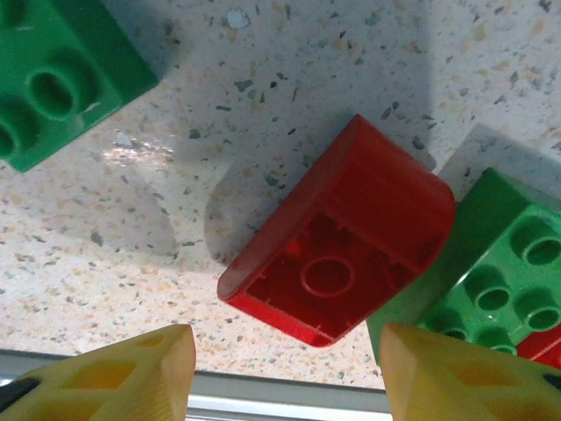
Taking the green lego at (x=71, y=69) as reference, the red plastic brick at (x=540, y=346) appears on the right side in the photo.
As seen in the photo, from the gripper the red lego at (x=363, y=224) is off to the right.
Pushing the red plastic brick at (x=540, y=346) to the green lego at (x=71, y=69) moves it, in depth from the camera, closer
Sliding the green lego at (x=71, y=69) over to the red lego at (x=363, y=224) would move it in the image in this vertical direction: down.
Toward the red plastic brick at (x=540, y=346), the green lego at (x=71, y=69) must move in the image in this vertical direction: down.
